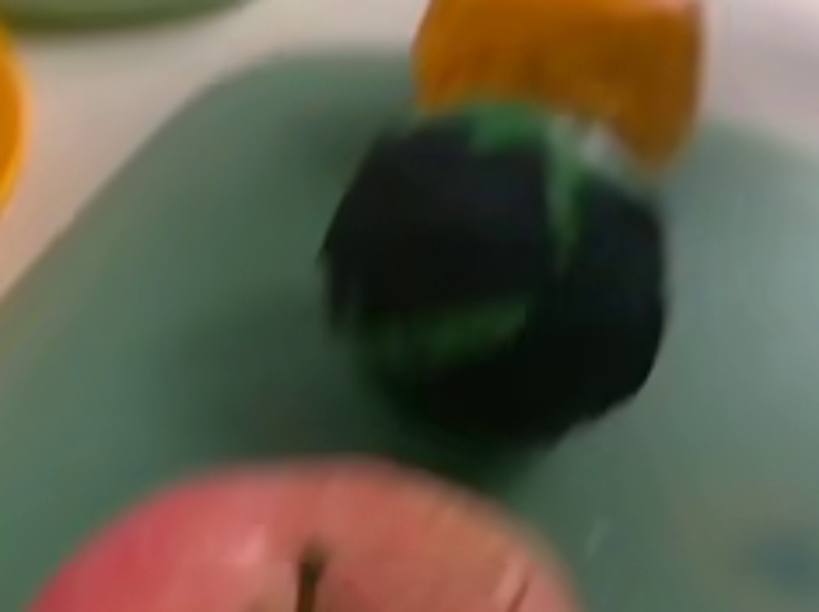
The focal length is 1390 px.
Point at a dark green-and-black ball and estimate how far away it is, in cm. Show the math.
Pixel: (498, 232)
Endpoints: (327, 272), (663, 272)
Size in the image = 663 - 327 = 336 px
Physical size: about 5.7 cm
Depth = focal length * physical size / size in the image = 1390 * 5.7 / 336 = 23.6 cm
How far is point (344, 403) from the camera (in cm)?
26.3
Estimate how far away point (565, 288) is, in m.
0.225
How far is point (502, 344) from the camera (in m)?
0.227
